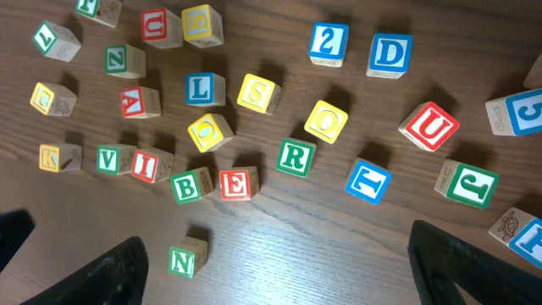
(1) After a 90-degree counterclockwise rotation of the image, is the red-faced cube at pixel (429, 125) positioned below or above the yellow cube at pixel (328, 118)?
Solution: above
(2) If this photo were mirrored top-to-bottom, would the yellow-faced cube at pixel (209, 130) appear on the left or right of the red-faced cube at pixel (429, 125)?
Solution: left
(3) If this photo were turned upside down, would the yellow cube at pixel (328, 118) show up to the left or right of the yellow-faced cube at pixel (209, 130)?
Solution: left
